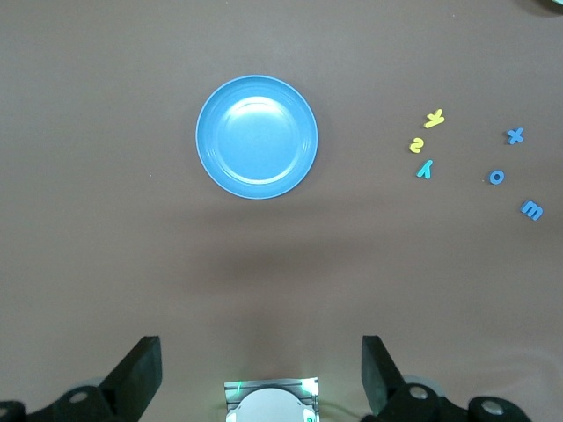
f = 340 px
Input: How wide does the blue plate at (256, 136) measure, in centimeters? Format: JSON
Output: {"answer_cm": 19.9}
